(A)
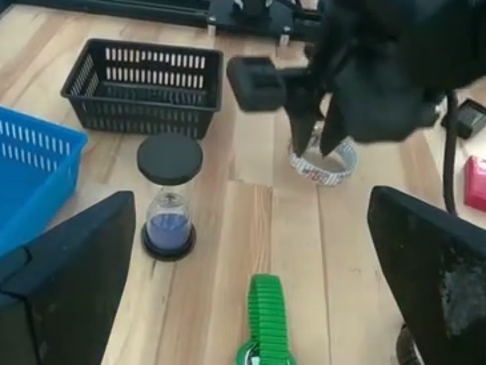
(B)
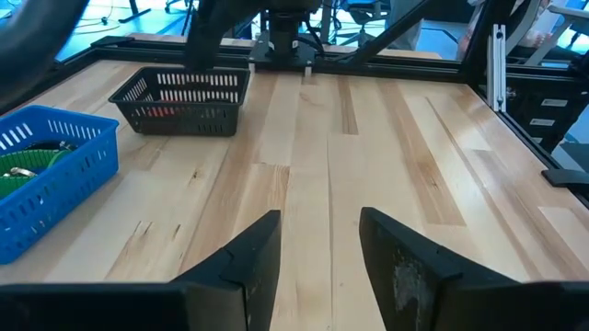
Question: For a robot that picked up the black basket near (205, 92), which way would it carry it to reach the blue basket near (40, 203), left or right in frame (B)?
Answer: left

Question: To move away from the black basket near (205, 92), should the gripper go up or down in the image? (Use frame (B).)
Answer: down

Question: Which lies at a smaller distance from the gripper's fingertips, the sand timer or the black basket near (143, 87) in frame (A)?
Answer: the sand timer

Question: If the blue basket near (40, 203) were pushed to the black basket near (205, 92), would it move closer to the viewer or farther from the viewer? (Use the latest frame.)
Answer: farther

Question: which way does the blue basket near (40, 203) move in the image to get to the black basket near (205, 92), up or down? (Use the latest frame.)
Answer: up

